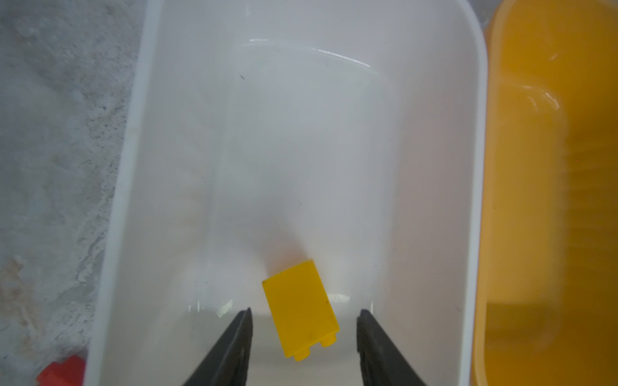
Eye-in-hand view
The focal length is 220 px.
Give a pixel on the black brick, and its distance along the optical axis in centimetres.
No black brick in view, so I can't say.
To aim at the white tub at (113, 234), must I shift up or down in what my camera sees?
up
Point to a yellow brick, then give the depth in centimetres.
(301, 308), 12 cm
